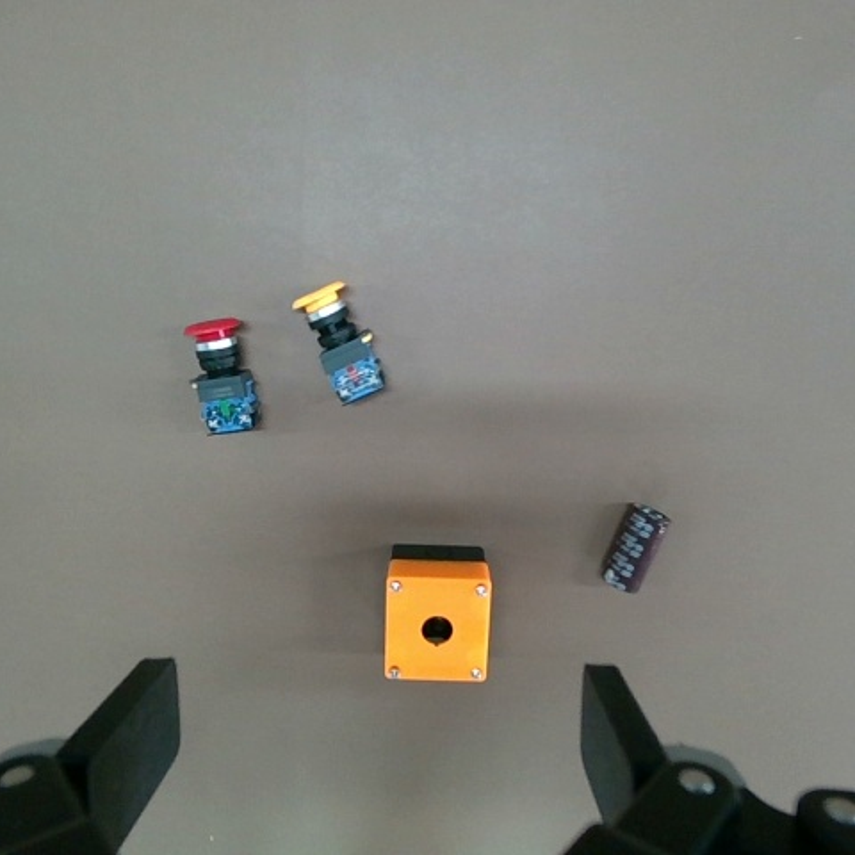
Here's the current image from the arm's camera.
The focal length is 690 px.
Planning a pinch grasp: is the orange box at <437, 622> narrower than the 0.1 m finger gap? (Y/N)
Y.
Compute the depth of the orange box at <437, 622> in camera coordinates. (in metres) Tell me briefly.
In this image, the depth of the orange box at <437, 622> is roughly 0.494 m.
